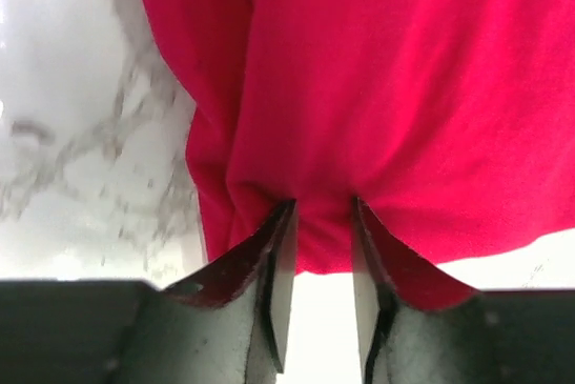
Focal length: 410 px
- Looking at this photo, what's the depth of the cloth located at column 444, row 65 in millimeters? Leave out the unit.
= 144
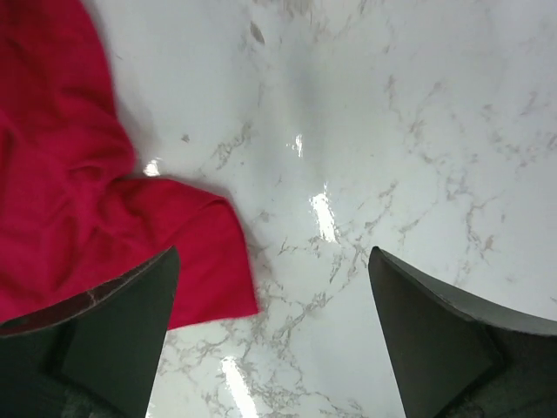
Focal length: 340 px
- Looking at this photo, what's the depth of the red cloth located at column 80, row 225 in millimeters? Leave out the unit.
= 225
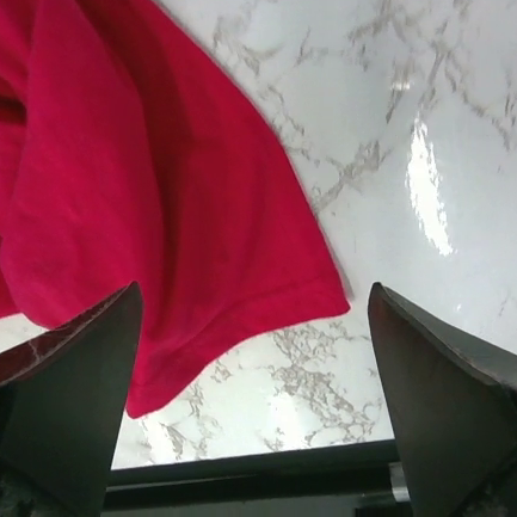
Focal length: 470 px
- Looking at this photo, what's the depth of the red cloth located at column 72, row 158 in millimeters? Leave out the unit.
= 196
